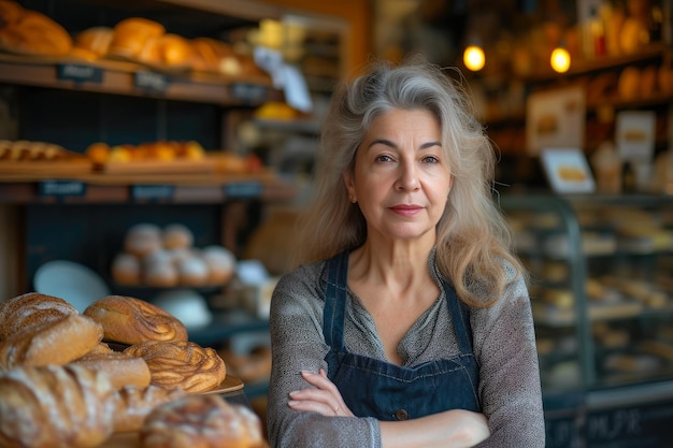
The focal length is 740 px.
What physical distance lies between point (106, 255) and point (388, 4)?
4.30 m

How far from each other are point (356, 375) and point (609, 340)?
2.28 meters

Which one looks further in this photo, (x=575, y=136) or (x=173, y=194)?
(x=575, y=136)

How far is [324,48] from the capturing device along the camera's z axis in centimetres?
646

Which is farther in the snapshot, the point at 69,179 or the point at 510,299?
the point at 69,179

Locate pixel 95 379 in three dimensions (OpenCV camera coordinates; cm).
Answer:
(-27, 17, 81)

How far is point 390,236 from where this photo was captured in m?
1.74

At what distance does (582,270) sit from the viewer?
10.7 feet

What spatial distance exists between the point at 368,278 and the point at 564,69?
2964mm

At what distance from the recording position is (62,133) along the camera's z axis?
3.20 metres

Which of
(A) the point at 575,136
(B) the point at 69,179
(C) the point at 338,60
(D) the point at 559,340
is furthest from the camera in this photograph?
(C) the point at 338,60

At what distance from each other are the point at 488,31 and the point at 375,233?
17.5ft

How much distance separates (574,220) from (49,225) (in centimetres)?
225

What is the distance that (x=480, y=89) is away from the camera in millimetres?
7090

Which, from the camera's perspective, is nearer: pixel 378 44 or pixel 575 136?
pixel 575 136

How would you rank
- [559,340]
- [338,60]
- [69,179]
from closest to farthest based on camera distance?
[69,179], [559,340], [338,60]

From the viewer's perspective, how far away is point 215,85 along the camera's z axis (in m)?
3.27

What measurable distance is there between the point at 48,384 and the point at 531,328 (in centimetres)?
116

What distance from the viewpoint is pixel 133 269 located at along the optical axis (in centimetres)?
309

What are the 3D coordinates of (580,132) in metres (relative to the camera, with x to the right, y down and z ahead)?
(1.60, -0.60, 4.84)

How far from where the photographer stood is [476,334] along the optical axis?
164 cm

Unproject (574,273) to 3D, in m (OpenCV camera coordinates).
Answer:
(1.05, 0.22, 3.27)

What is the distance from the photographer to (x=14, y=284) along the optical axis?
3.09 metres
